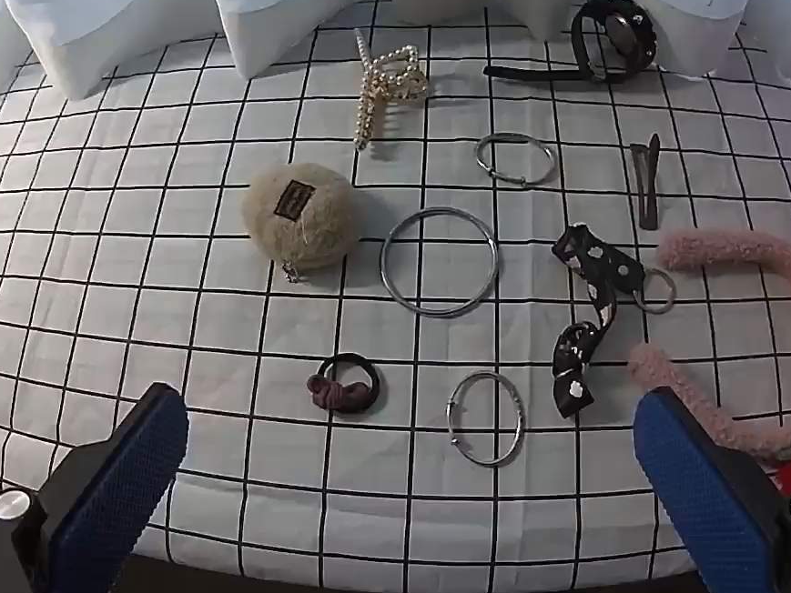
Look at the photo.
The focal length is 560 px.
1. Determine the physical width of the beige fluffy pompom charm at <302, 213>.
6.8 cm
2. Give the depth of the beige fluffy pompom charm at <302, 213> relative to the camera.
31.7 cm
